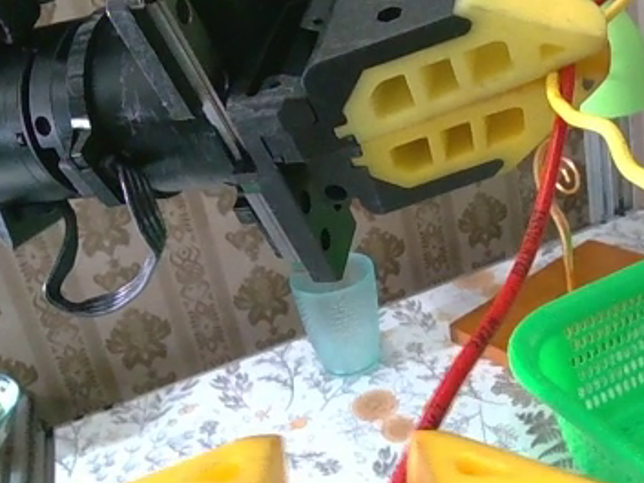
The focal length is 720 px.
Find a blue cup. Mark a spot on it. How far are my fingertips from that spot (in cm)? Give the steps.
Where the fingertips would meet: pixel (348, 467), depth ≈ 9.3 cm
Blue cup: pixel (340, 310), depth ≈ 61.9 cm
Forward = object depth − fingertip depth = 61.9 − 9.3 = 52.6 cm
Right of the fingertips ≈ 0.0 cm
Down from the fingertips ≈ 6.4 cm
Total distance = √(forward² + right² + down²) = √(52.6² + 0.0² + 6.4²) = 53.0 cm
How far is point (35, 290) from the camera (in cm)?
70.6
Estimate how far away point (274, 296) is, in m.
0.803
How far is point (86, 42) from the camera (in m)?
0.191
